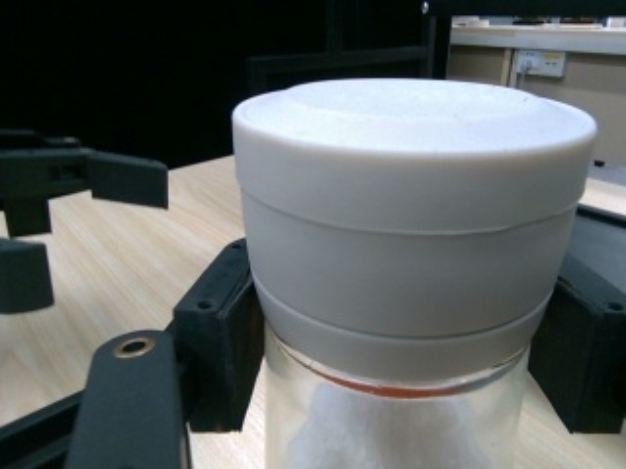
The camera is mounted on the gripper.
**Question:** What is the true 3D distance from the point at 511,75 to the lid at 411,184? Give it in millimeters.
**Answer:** Between the point at 511,75 and the lid at 411,184, the distance is 1786 mm.

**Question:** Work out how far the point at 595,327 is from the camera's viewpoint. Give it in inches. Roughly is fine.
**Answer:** The point at 595,327 lies at roughly 3 in from the camera.

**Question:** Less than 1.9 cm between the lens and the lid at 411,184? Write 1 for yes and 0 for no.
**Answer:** 0

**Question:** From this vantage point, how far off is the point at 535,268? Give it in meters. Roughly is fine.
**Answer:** The camera is separated from the point at 535,268 by 0.06 m.

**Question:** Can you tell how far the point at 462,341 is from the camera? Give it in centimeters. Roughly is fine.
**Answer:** The point at 462,341 lies at roughly 6 cm from the camera.

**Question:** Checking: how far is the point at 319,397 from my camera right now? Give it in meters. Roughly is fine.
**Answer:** The depth of the point at 319,397 is 0.07 m.

